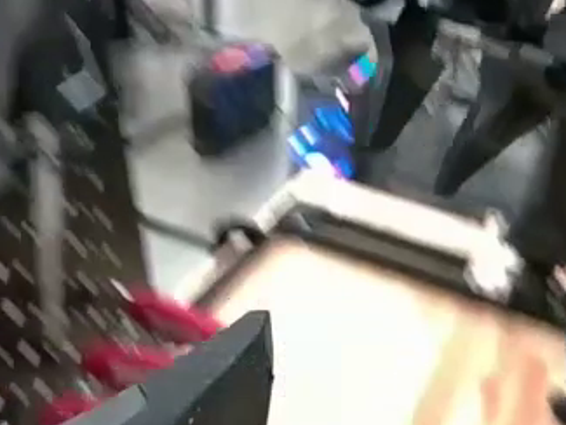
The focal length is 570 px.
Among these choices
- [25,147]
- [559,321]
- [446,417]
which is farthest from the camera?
[559,321]

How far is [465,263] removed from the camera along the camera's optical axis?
0.774 m

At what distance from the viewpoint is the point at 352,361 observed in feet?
2.103

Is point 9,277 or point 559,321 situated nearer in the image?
point 9,277

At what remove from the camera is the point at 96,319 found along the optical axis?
319mm

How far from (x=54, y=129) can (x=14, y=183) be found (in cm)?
2.8

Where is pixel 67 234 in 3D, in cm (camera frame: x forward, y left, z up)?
(28.3, 10.0, -1.1)

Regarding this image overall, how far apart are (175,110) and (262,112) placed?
522 millimetres

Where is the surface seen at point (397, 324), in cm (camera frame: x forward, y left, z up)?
(69.3, -14.5, -14.1)

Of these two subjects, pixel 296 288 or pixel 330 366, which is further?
pixel 296 288

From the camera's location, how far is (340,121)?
2.248 metres

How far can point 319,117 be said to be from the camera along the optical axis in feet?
7.473

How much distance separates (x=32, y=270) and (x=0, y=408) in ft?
0.194

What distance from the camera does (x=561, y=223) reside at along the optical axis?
616 mm

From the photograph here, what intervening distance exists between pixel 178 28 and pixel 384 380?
3726 mm

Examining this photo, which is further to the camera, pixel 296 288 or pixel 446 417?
pixel 296 288

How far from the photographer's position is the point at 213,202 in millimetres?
2369

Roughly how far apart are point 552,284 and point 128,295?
1.911 feet

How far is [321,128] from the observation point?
2314mm

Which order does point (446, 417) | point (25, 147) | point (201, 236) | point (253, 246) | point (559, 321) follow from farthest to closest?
point (201, 236)
point (253, 246)
point (559, 321)
point (446, 417)
point (25, 147)

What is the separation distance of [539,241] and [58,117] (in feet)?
1.851

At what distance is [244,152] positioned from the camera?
2723mm

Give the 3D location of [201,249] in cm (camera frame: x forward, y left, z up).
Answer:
(210.6, 28.6, -13.8)
